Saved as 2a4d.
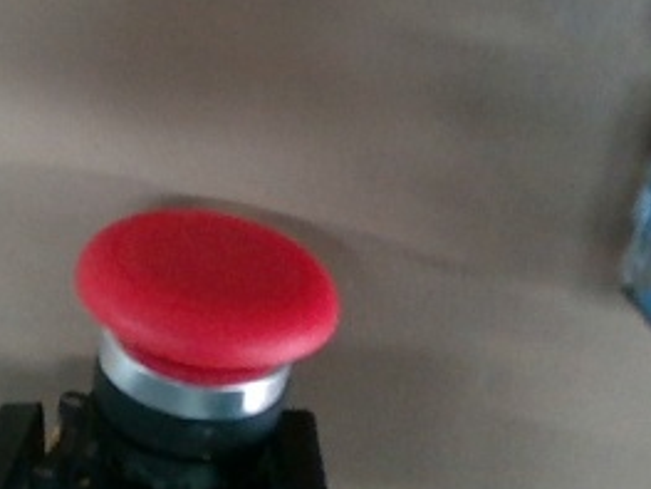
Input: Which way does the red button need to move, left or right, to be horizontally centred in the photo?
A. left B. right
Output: B. right
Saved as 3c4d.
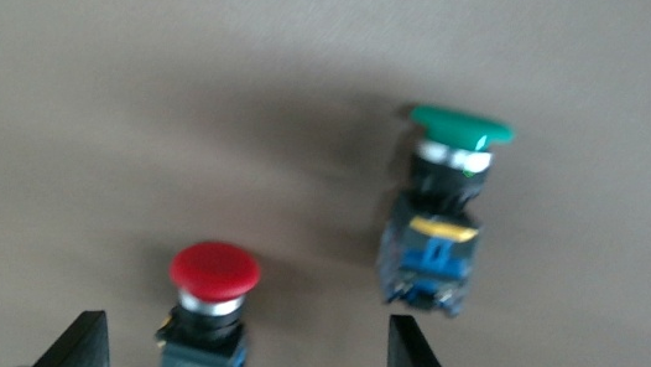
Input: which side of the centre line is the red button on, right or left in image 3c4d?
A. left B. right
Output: A. left
